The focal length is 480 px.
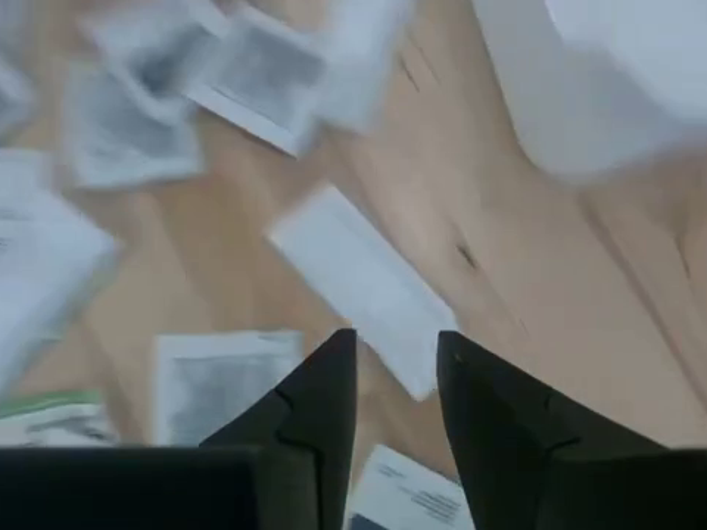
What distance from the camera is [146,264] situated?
7.37 inches

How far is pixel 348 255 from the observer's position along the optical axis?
0.620ft

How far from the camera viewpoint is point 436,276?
18.9 cm

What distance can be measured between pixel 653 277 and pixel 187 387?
187 mm

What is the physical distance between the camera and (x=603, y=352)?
0.613 ft

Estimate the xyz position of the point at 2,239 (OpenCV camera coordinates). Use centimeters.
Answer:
(-13.4, -1.0, 18.7)

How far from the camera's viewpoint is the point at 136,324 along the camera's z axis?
18.4 cm

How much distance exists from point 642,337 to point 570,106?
98 millimetres

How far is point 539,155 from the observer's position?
0.604 feet

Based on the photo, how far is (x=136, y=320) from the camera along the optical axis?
18.5 cm

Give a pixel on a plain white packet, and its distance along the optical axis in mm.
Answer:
(360, 284), 188 mm

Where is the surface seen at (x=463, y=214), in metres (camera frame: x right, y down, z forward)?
(0.044, -0.020, 0.192)

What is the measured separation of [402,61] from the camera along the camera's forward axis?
0.652 ft
